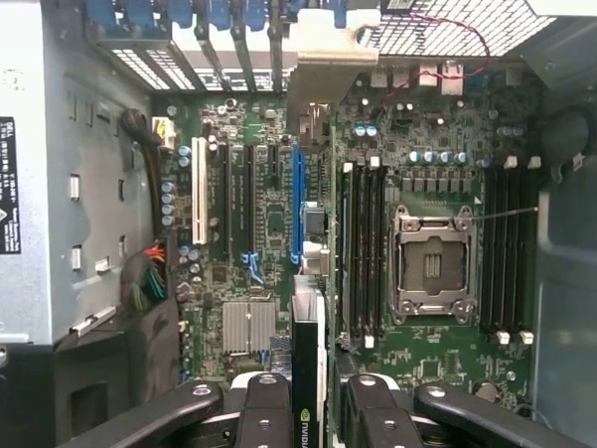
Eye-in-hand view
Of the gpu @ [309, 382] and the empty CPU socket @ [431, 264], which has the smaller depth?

The gpu.

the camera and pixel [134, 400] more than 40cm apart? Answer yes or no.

No

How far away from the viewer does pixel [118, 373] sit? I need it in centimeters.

It's about 21.5cm away.

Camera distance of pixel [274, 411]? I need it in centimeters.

Around 8.9cm.

